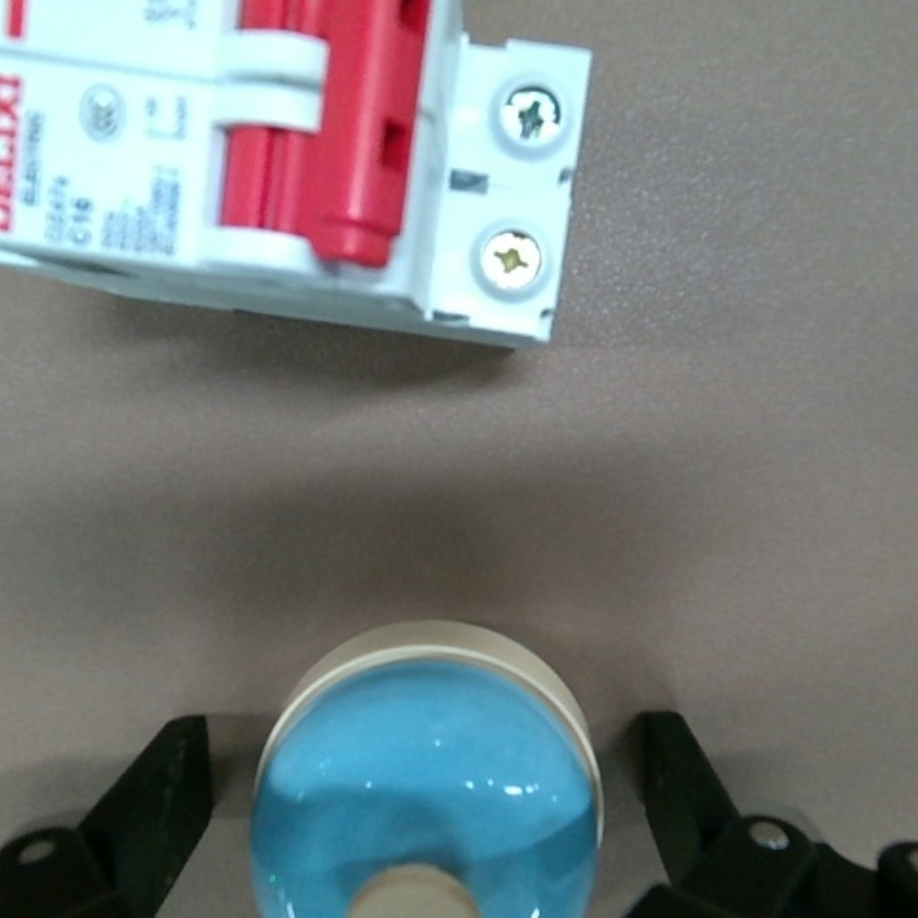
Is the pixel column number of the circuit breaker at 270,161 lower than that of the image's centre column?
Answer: yes
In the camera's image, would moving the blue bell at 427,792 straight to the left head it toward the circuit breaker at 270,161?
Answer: yes
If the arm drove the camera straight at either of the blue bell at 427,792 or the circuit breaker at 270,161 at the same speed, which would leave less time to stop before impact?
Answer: the circuit breaker
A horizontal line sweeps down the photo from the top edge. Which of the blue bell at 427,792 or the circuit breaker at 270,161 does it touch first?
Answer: the circuit breaker
